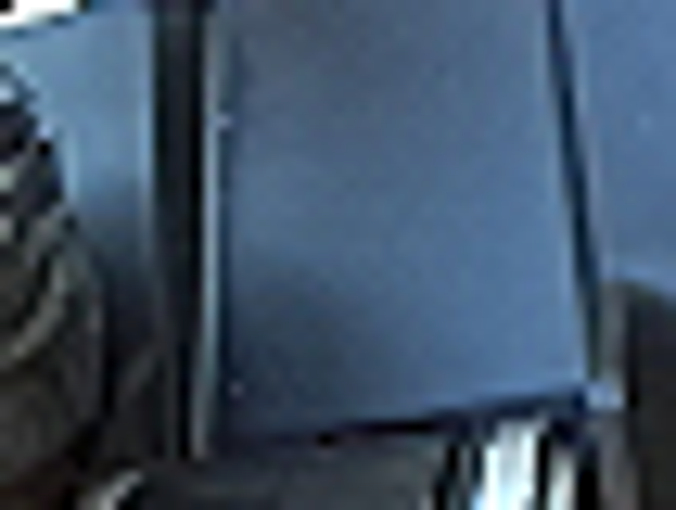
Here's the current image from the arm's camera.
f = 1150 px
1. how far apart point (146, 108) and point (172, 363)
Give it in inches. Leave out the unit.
4.8
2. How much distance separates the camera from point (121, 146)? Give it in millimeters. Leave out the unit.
540
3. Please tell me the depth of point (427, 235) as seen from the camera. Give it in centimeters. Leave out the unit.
49.0
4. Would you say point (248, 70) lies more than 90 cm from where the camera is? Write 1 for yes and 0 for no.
0
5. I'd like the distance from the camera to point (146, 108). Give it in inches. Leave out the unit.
21.4
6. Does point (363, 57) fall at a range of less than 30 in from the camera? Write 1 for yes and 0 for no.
1
